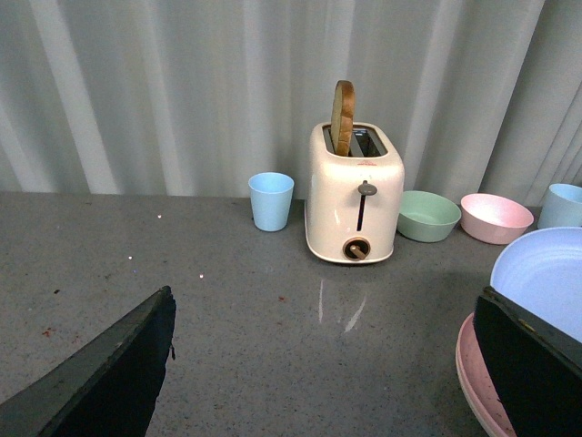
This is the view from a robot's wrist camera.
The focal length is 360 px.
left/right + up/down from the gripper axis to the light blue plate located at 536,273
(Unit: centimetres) 23.5 centimetres to the right / 15.1 centimetres down
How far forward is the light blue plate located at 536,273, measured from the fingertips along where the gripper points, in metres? 0.206 metres
